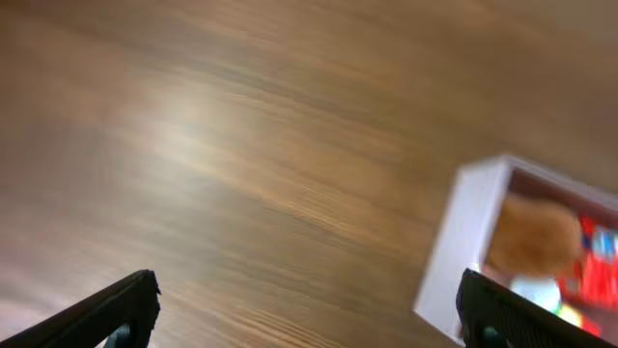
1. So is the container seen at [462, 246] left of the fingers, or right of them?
Right.
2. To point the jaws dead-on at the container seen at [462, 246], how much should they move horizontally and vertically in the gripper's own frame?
160mm right and 138mm down.
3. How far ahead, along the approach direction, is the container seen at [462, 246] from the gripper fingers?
190mm.
